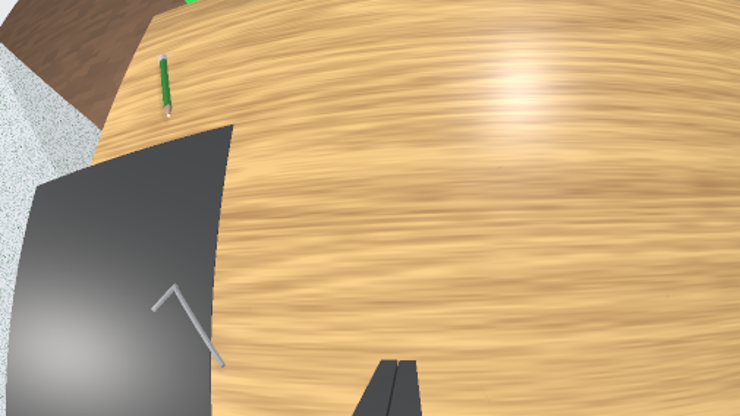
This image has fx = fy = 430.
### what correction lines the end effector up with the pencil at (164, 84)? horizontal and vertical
Approximately 26.6 cm to the left and 18.2 cm up.

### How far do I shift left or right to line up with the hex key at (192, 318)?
Roughly 16.7 cm to the left.

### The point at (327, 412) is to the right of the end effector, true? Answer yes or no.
No

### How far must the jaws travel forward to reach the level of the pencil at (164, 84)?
Something like 24.2 cm.

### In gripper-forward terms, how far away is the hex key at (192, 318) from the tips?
11.9 cm ahead.

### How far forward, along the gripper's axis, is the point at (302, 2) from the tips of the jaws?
28.4 cm.

